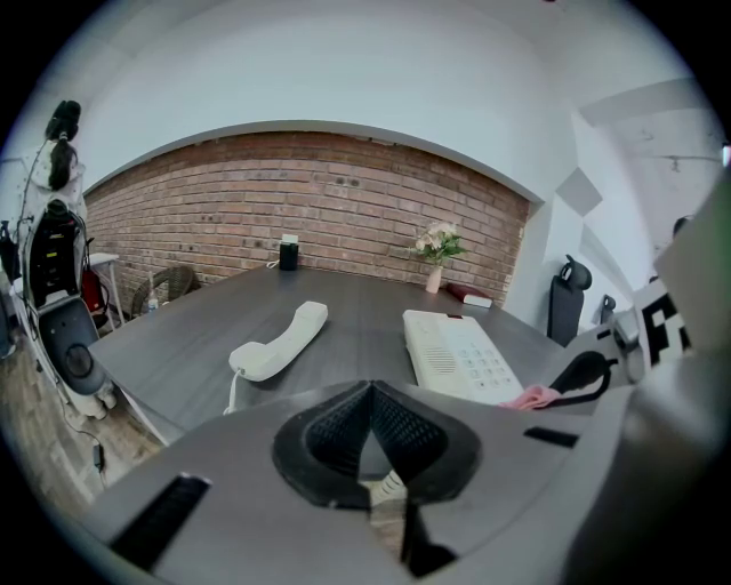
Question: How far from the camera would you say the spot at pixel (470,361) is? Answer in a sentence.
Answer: The spot at pixel (470,361) has a depth from the camera of 22.4 centimetres.

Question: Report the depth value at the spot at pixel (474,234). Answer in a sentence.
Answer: The spot at pixel (474,234) lies at roughly 84.0 centimetres from the camera.

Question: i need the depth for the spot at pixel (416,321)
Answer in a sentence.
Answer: From the viewpoint of this photo, the spot at pixel (416,321) is 28.9 centimetres away.

